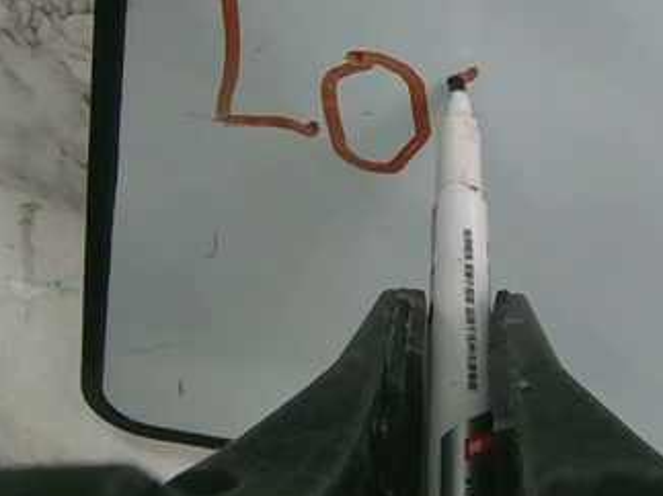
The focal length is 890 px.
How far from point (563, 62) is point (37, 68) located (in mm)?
203

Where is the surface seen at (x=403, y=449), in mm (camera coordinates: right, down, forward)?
(9, 23, 104)

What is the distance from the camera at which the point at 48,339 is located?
0.997ft

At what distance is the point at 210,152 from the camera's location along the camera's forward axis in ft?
0.678

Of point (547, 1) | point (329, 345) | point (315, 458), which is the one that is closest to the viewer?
point (315, 458)

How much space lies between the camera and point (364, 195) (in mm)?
209

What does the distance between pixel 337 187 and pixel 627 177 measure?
67 mm

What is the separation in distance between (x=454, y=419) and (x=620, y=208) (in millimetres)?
97

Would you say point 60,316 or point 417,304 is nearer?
point 417,304

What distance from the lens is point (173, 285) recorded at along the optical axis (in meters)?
0.238

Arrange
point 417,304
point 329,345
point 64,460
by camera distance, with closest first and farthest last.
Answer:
1. point 417,304
2. point 329,345
3. point 64,460

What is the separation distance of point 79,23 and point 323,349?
15.4 cm

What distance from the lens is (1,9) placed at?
0.320 meters

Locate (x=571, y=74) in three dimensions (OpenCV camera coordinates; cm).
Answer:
(5.0, -3.6, 17.8)

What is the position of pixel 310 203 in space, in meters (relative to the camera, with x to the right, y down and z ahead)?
(-0.004, -0.010, 0.213)

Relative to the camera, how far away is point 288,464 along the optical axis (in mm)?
80

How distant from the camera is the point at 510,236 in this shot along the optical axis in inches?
8.32

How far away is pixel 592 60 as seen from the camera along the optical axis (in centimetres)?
17.6

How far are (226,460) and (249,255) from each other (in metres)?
0.144

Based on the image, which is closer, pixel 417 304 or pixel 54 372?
pixel 417 304

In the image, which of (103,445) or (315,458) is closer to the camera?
(315,458)

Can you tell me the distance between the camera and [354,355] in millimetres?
113

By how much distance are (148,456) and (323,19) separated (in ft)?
0.571
